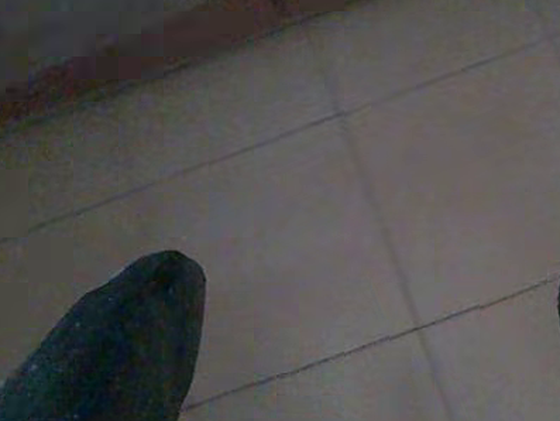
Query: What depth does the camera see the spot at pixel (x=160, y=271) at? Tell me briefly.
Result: 90 mm from the camera.
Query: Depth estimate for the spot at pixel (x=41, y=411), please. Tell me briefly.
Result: 62 mm.
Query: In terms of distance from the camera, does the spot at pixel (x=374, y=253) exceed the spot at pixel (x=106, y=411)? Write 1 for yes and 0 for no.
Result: 1
